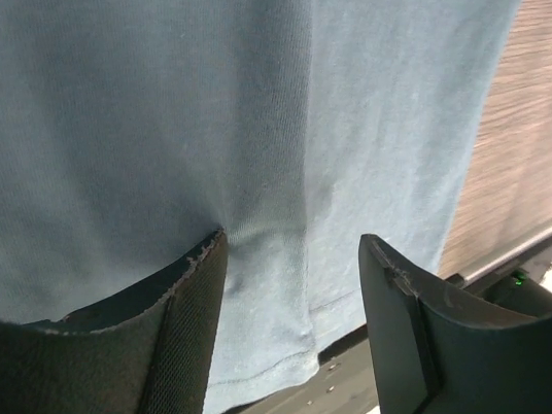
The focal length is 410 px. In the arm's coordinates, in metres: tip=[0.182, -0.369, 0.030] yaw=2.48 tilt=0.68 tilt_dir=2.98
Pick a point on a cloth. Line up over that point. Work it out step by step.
Cloth: pixel (283, 96)
Spot straight below the gripper: (276, 224)
Gap right in the image ≈ 0.005 m
Gap up in the image ≈ 0.051 m
Image right, in the arm's axes = (cos(yaw), sin(yaw)) = (cos(2.48), sin(2.48)) = (-0.789, 0.614)
Image up, in the arm's axes = (-sin(yaw), cos(yaw)) = (-0.614, -0.789)
Move = gap right × image right + gap up × image up = 0.005 × (-0.789, 0.614) + 0.051 × (-0.614, -0.789) = (-0.035, -0.037) m
Goal = tip + move = (0.182, -0.369) + (-0.035, -0.037) = (0.147, -0.406) m
Length of the move = √((-0.035)² + (-0.037)²) = 0.051 m
Lined up before the move (within 0.02 m)? 0.051 ≥ 0.02, so no
